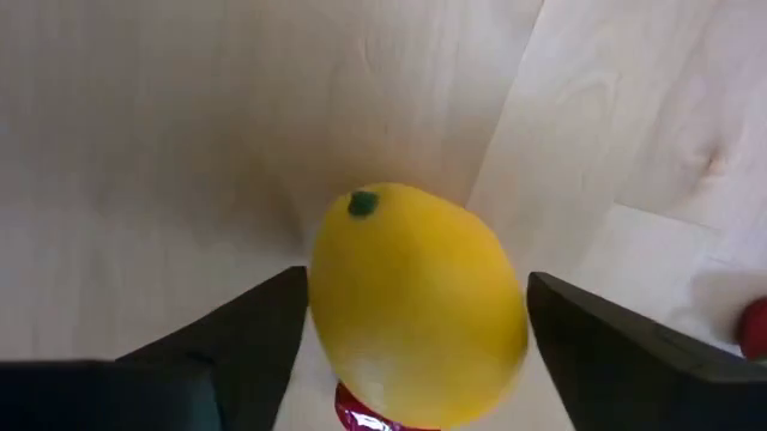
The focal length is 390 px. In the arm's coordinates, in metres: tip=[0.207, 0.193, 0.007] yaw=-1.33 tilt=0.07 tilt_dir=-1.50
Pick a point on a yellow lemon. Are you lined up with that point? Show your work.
Yellow lemon: at (416, 305)
Where the gripper would land: (422, 284)
Offset right in the picture ~ -0.006 m
Offset up in the picture ~ 0.011 m (measured parallel to the ground, though from here the point appears below the landing spot)
Picture right, in the arm's axes = (cos(yaw), sin(yaw)) = (cos(-1.33), sin(-1.33)) = (0.238, -0.971)
Picture up, in the arm's axes = (-sin(yaw), cos(yaw)) = (0.971, 0.238)
Move = offset right * picture right + offset up * picture up = -0.006 * (0.238, -0.971) + 0.011 * (0.971, 0.238) = (0.009, 0.008) m
Target = tip + move = (0.207, 0.193) + (0.009, 0.008) = (0.216, 0.201) m
Length of the move = sqrt(0.009**2 + 0.008**2) = 0.012 m
Lined up (within 0.02 m)? 0.012 < 0.02, so yes
